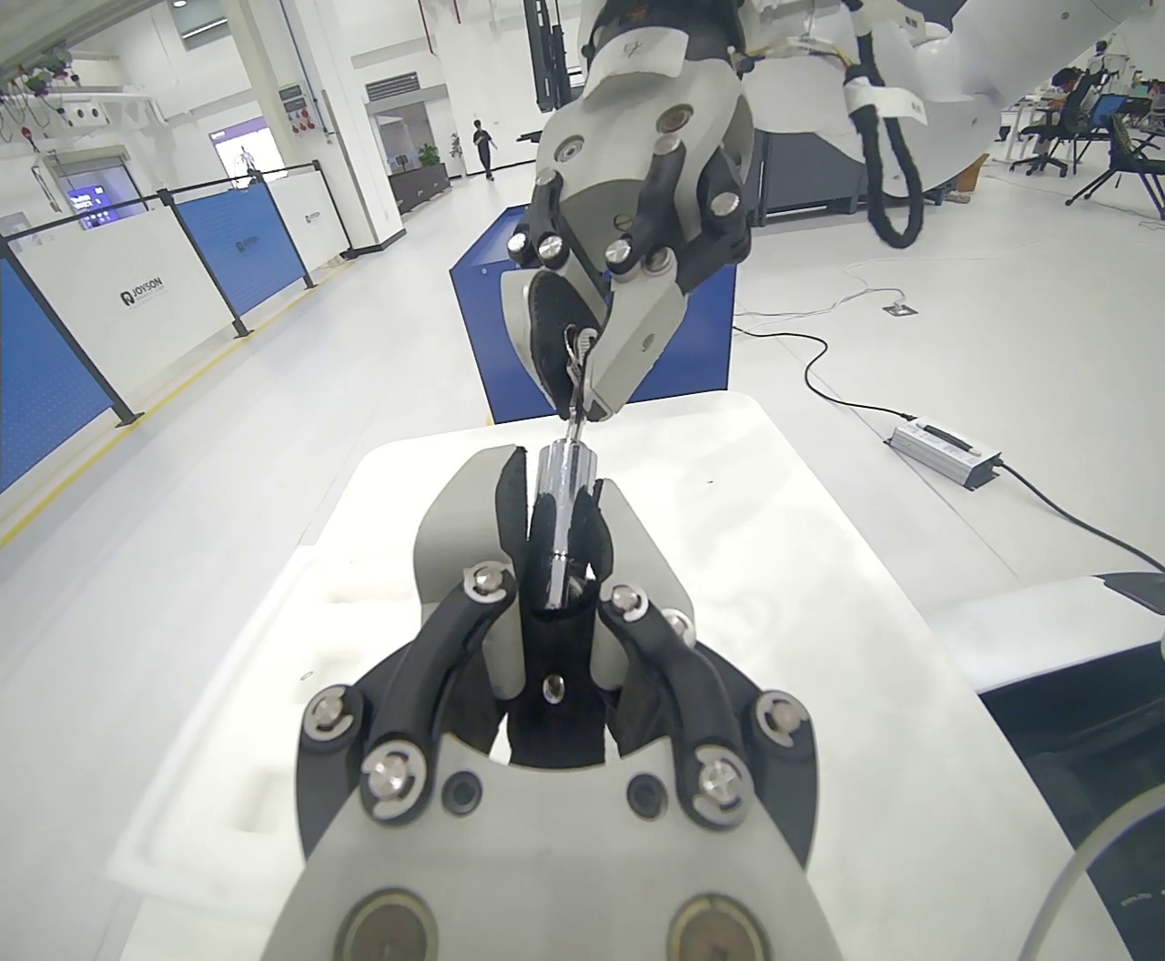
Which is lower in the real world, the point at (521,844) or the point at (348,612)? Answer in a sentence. It's the point at (348,612).
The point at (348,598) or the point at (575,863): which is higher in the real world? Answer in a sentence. It's the point at (575,863).
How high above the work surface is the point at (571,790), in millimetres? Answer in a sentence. It's 269 mm up.
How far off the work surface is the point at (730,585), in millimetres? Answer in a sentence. Its height is 0 mm.
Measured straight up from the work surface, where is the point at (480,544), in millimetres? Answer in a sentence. It's 271 mm up.
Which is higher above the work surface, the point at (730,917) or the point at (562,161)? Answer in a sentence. It's the point at (562,161).
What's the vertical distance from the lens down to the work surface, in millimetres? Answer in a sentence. The camera is at 338 mm.
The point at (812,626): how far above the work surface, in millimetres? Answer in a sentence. It's 0 mm up.
